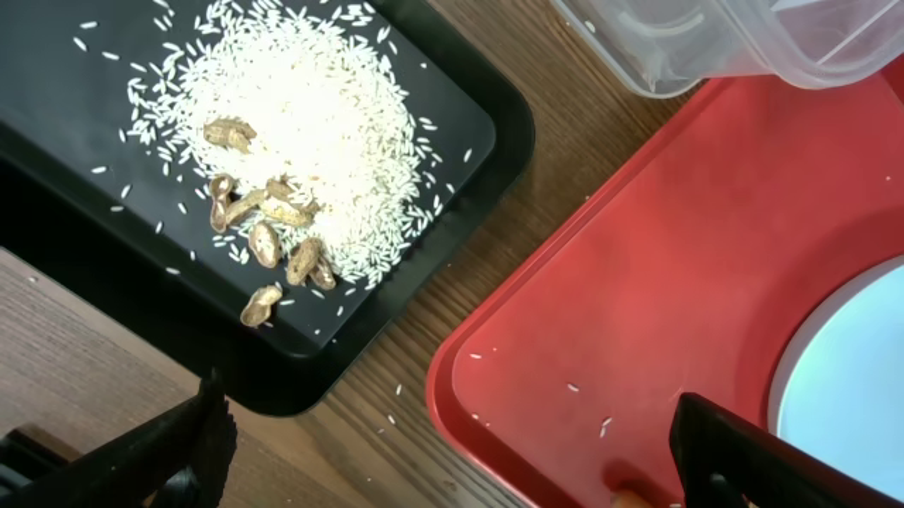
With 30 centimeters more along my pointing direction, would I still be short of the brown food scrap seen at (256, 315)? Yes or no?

No

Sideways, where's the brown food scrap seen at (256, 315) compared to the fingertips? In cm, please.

10.2 centimeters left

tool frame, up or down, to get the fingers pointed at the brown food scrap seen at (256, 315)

Down

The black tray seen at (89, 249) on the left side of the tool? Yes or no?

Yes

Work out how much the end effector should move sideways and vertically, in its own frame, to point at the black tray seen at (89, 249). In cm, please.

17.2 centimeters left and 2.0 centimeters down

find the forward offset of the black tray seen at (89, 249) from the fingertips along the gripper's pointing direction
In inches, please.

About 4.9 inches

